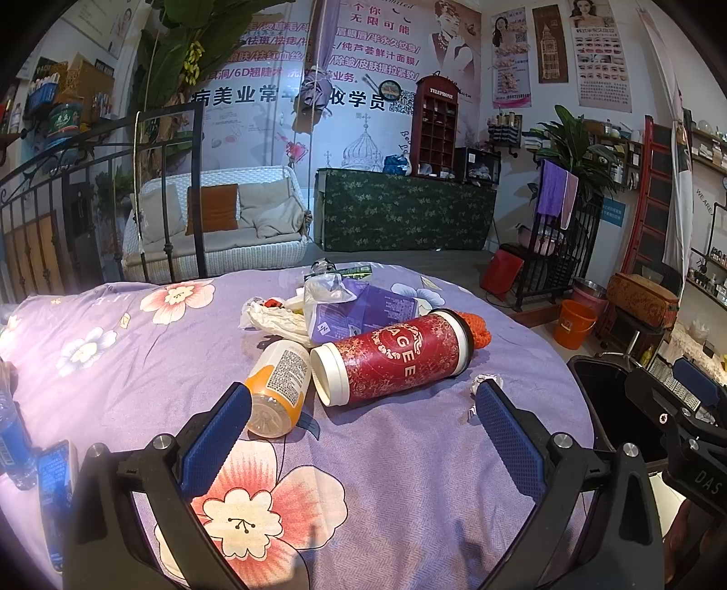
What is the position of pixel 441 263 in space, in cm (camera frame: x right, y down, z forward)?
(66.9, -36.8, 236.0)

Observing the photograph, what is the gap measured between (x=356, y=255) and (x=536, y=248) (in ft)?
4.793

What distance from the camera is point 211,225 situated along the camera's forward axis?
5.237ft

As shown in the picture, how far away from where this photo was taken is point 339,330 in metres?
0.312

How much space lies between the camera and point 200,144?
0.663 meters

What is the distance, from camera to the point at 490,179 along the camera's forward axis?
8.958ft

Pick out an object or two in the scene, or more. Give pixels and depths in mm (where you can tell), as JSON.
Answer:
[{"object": "purple packet", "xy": [364, 313], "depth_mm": 354}, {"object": "orange bottle", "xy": [280, 393], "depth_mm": 218}, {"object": "black iron bedframe", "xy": [85, 182]}, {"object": "red canister", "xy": [395, 356], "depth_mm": 268}, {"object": "crumpled plastic bag", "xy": [273, 318], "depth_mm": 319}, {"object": "bed", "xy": [136, 345], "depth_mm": 321}]

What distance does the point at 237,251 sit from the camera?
52.76 inches

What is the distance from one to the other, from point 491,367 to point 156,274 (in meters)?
1.577

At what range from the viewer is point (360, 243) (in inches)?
97.23

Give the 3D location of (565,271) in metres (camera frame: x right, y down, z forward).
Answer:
(1.581, -0.268, 1.783)

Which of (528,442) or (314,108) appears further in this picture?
(314,108)

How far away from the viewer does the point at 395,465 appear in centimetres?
21.2

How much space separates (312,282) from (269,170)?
178.7cm

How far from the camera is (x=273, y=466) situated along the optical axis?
204mm

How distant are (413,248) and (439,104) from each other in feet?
5.552

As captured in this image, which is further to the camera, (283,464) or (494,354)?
(494,354)

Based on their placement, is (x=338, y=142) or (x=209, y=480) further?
(x=338, y=142)
